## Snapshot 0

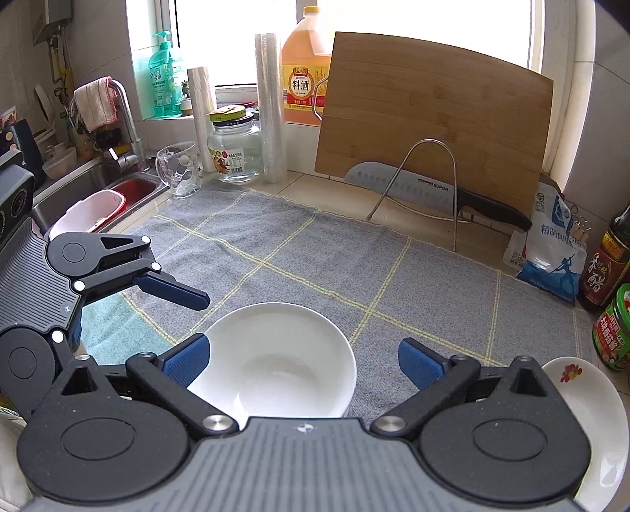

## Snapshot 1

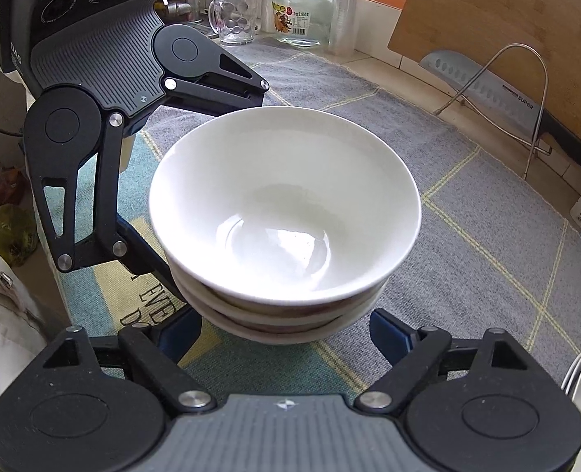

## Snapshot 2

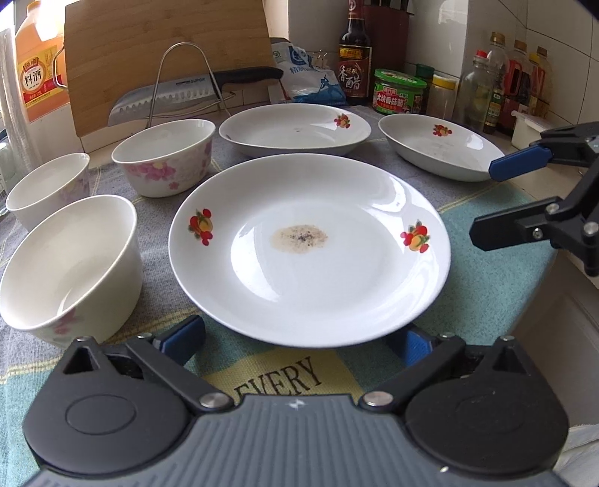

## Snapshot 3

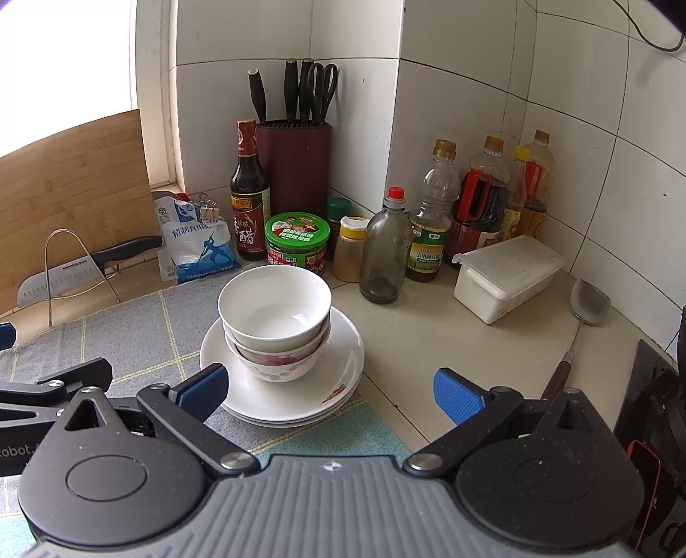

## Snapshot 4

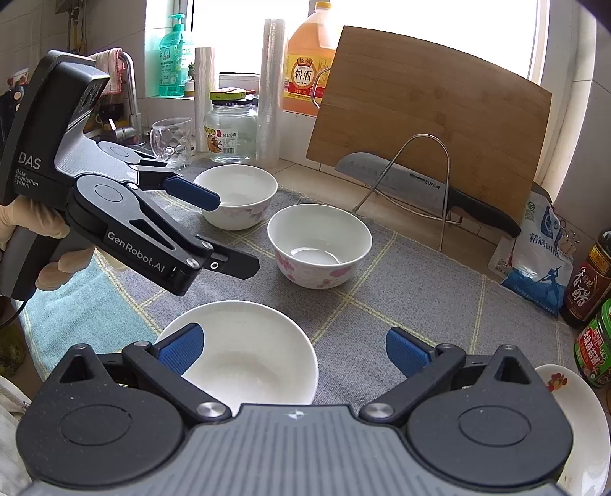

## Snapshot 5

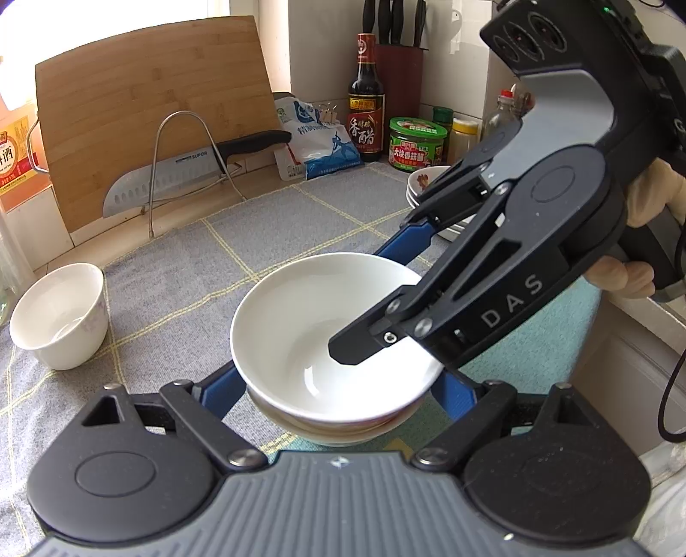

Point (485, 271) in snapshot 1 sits 21.0 centimetres from the camera.
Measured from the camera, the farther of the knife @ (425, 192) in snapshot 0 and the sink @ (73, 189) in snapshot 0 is the sink.
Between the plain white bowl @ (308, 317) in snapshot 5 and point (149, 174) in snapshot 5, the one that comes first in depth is the plain white bowl @ (308, 317) in snapshot 5.
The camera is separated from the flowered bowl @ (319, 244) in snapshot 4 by 34.1 centimetres.
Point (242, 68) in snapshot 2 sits 38.3 centimetres from the camera.
